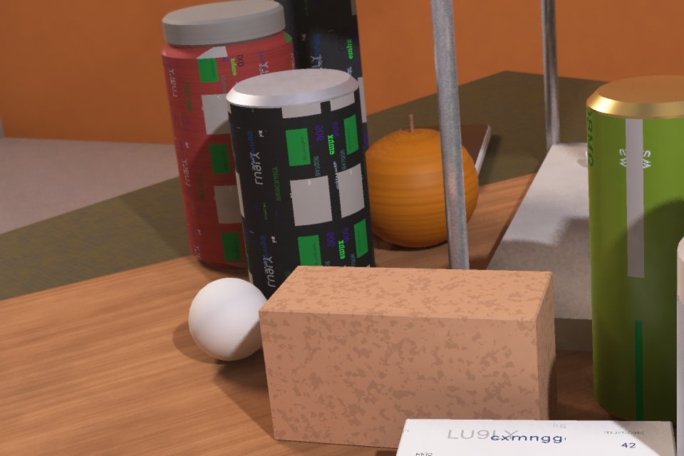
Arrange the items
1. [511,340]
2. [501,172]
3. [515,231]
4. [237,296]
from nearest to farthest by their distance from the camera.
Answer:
[511,340], [237,296], [515,231], [501,172]

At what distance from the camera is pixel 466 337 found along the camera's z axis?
44.7 centimetres

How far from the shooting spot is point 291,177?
561mm

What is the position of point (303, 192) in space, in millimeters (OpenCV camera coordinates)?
(-18, -17, 563)

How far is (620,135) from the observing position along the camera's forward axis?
432 millimetres

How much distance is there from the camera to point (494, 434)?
42.3 cm

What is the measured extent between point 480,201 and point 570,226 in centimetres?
11.4

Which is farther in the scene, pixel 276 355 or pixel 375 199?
pixel 375 199

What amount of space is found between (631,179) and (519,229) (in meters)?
0.223

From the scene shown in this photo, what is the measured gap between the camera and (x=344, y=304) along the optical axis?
466 mm

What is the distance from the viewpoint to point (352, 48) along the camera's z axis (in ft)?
2.318

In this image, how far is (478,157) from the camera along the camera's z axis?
32.58 inches

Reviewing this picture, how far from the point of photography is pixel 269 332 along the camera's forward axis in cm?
47.2

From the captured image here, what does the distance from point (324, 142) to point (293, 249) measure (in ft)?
0.181

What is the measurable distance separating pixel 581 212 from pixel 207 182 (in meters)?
0.214

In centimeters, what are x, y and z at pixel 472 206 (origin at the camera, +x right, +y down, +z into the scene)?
(7.5, -1.2, 67.4)

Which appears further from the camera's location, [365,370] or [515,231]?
[515,231]
